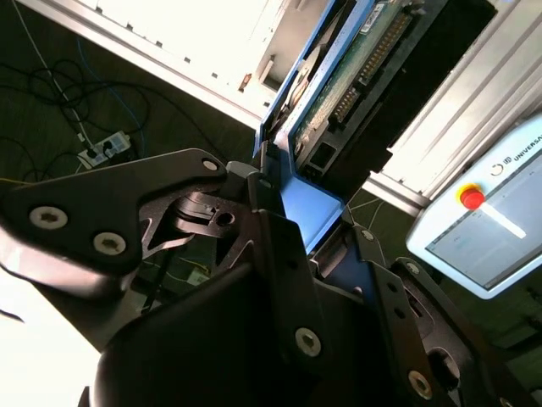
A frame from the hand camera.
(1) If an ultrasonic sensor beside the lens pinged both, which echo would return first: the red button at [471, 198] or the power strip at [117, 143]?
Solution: the red button
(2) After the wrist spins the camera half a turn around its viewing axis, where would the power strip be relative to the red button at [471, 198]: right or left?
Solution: right
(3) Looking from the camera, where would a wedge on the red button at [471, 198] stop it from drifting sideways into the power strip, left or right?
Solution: left
